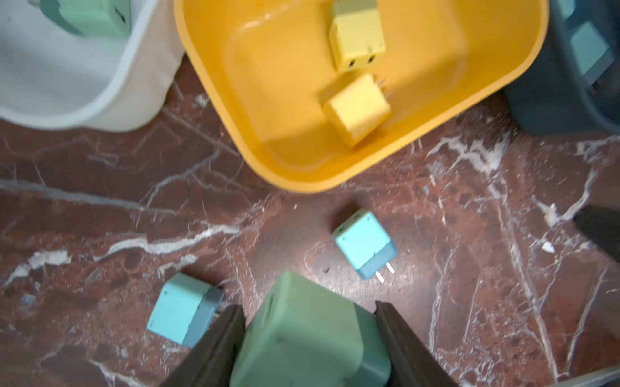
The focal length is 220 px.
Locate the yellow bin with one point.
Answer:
(302, 180)

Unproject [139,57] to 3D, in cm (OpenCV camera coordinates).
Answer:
(-10.5, -7.8, 13.4)

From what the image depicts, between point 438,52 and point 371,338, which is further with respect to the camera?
point 438,52

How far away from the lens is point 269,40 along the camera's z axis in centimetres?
19.6

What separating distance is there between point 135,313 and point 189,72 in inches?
8.25

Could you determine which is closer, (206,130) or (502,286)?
(206,130)

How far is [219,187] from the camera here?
0.200m

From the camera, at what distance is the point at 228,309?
76 millimetres

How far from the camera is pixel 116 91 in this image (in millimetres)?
128

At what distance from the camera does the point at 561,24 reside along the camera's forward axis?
6.24 inches

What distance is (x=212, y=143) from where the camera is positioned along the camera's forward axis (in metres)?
0.198

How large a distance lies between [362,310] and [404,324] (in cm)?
1.5

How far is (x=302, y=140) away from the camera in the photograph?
7.99 inches

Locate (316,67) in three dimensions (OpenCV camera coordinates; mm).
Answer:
(7, -109, 202)

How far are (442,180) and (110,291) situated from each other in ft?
1.085

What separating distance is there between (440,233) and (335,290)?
0.122m

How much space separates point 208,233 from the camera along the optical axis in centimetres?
20.1

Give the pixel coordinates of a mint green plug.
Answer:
(312, 338)

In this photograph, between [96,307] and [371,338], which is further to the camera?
[96,307]
